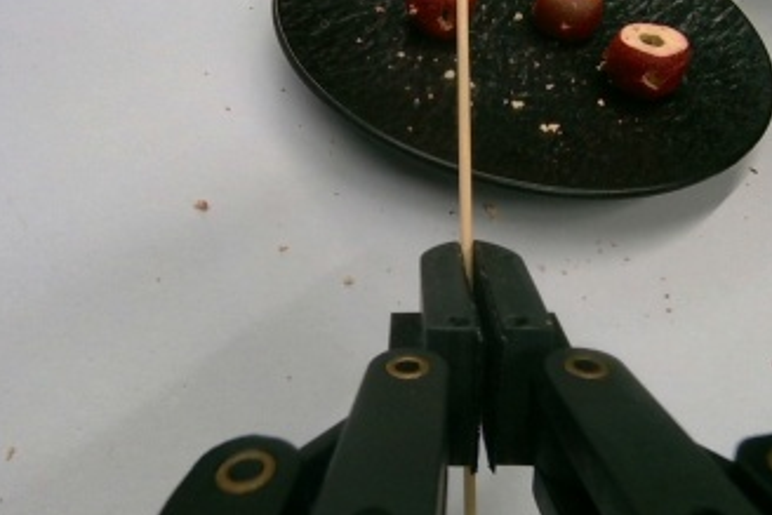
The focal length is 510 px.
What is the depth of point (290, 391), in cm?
13.8
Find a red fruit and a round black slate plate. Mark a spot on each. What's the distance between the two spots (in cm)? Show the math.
Red fruit: pixel (648, 52), depth: about 19.1 cm
Round black slate plate: pixel (631, 146), depth: about 18.4 cm
Offset in the image plane: about 3.8 cm
Depth offset = 19.1 - 18.4 = 0.7 cm
Straight-line distance = sqrt(offset in the image plane^2 + depth offset^2) = sqrt(3.8^2 + 0.7^2) = 3.9 cm
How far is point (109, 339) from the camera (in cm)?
14.0
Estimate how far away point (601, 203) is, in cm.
18.7
